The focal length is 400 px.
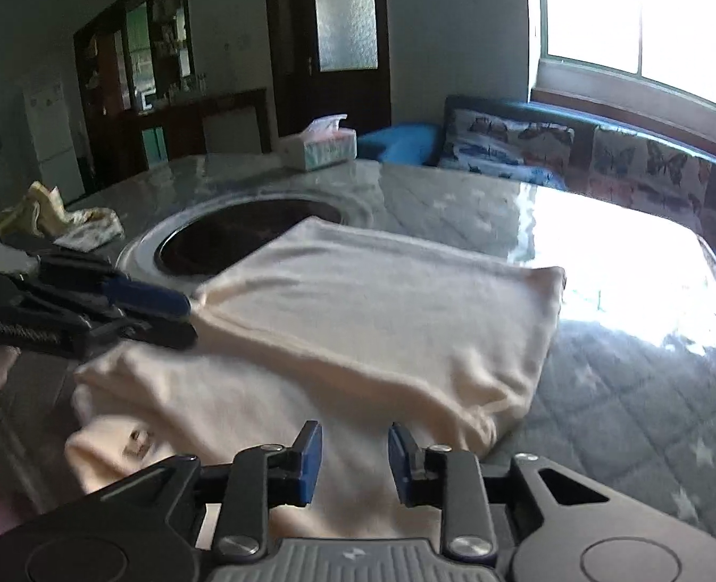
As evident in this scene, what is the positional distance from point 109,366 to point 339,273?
0.20 metres

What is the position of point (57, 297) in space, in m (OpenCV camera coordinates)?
(-0.147, -0.002, 0.153)

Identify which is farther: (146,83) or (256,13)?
(146,83)

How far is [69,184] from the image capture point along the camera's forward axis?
336.6 centimetres

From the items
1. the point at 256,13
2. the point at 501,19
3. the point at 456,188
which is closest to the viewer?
the point at 456,188

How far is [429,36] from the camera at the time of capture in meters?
1.81

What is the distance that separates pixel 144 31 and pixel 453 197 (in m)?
4.32

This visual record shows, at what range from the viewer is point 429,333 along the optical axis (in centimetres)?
26.7

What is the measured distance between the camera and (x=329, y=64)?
2511 millimetres

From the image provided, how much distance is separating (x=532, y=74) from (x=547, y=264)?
79.54 inches

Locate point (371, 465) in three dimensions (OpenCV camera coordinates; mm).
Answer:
(6, 78, 166)

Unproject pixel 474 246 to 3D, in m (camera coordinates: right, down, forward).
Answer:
(0.120, -0.048, 0.396)

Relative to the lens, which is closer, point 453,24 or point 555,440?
point 555,440

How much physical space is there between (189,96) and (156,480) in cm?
302.5

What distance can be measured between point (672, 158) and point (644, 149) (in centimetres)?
14.2

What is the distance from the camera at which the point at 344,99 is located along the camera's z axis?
2.42 m

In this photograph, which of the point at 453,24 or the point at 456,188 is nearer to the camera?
the point at 456,188

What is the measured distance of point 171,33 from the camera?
2717mm

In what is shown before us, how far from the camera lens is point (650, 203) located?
4.486 feet

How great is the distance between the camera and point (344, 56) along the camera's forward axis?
2447 millimetres

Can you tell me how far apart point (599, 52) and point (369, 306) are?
2771mm

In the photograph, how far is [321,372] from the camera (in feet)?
0.73

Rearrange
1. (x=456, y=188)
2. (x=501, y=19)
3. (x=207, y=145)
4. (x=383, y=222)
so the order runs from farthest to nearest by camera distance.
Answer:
(x=207, y=145) > (x=501, y=19) > (x=456, y=188) > (x=383, y=222)
